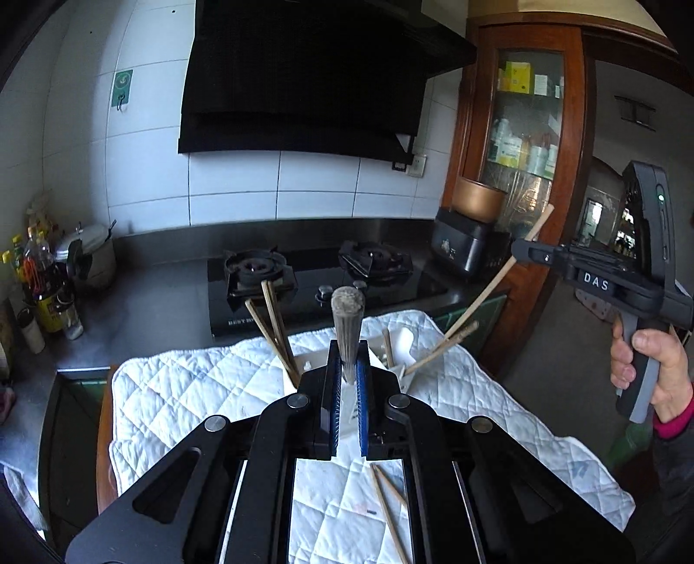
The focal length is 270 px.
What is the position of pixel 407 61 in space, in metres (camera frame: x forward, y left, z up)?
(0.763, -0.220, 0.849)

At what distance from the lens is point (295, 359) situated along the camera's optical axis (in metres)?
0.315

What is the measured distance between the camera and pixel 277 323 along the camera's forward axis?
0.937ft

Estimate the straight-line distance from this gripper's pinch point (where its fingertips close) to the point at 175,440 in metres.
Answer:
0.369

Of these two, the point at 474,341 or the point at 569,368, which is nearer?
the point at 474,341

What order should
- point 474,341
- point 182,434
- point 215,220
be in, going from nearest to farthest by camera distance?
point 182,434 → point 215,220 → point 474,341

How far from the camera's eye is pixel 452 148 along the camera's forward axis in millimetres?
1180

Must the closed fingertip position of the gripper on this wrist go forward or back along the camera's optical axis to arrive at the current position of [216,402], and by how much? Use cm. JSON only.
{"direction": "forward", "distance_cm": 24.1}

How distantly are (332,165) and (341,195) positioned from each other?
0.436 ft

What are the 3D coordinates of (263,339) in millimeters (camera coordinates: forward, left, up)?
(521, 177, -121)

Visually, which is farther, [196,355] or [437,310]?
[437,310]

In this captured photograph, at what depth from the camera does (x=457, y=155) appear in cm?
117.0

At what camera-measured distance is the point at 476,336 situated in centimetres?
103.5

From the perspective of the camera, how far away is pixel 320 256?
100.3 centimetres

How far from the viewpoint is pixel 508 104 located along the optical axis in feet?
2.943

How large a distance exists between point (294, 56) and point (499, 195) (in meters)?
0.866

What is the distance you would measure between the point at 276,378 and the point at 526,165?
1240 mm

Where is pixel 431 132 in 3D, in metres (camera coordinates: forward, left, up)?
(1.090, -0.385, 0.702)

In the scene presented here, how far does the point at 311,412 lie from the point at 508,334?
125.2 centimetres

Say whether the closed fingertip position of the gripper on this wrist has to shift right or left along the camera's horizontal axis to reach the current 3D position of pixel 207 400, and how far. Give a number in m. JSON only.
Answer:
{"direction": "left", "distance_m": 0.238}

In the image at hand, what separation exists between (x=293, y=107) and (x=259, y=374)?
775mm

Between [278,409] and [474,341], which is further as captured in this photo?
[474,341]

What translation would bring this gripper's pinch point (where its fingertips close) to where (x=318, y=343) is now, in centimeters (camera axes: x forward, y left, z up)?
(41.5, 6.7, -9.6)

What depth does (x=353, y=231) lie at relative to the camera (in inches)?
44.44

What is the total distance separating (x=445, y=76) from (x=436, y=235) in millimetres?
824

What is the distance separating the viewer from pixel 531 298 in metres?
0.954

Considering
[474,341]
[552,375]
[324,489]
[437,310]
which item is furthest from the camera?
[552,375]
